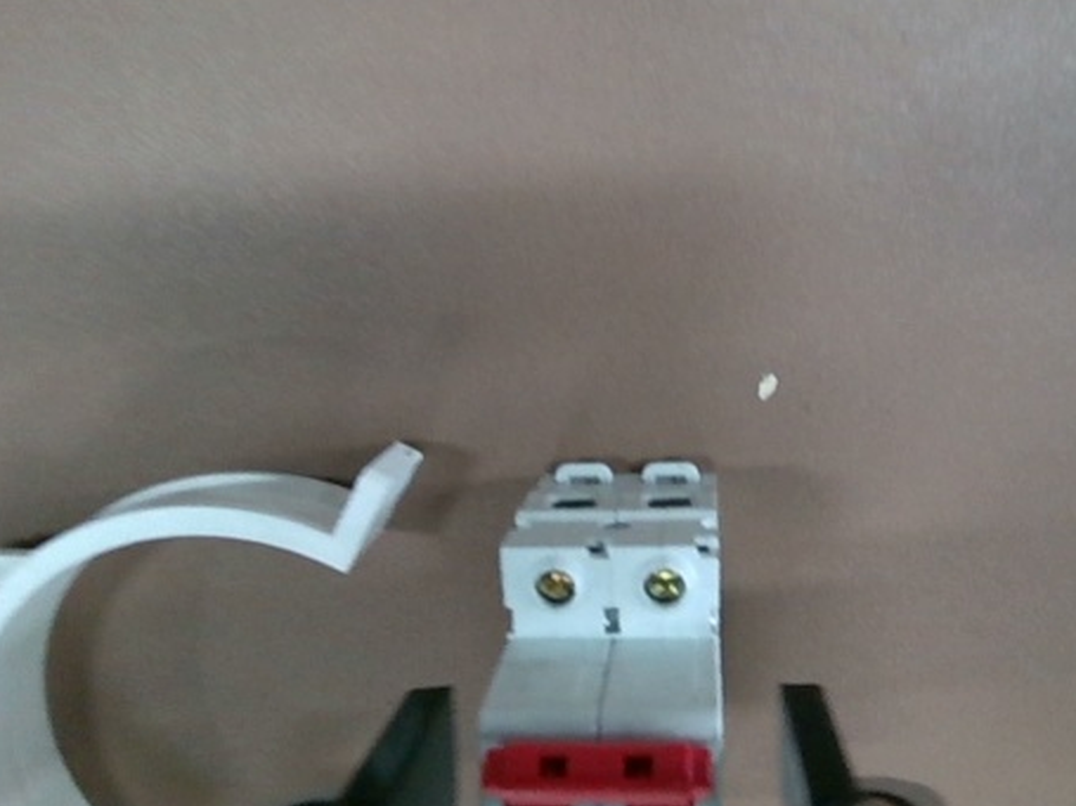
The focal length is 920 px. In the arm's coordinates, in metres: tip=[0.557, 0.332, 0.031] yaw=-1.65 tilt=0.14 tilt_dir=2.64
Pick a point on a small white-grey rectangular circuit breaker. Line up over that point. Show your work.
Small white-grey rectangular circuit breaker: pixel (608, 719)
Spot straight below the gripper: (614, 726)
Gap right in the picture ≈ 0.003 m
Gap up in the picture ≈ 0.016 m
Picture right, in the arm's axes = (cos(yaw), sin(yaw)) = (cos(-1.65), sin(-1.65)) = (-0.079, -0.997)
Picture up, in the arm's axes = (-sin(yaw), cos(yaw)) = (0.997, -0.079)
Move = gap right × picture right + gap up × picture up = 0.003 × (-0.079, -0.997) + 0.016 × (0.997, -0.079) = (0.016, -0.004) m
Target = tip + move = (0.557, 0.332) + (0.016, -0.004) = (0.573, 0.328) m
Length of the move = √(0.016² + (-0.004)²) = 0.016 m
Lined up before the move (within 0.02 m)? 0.016 < 0.02, so yes
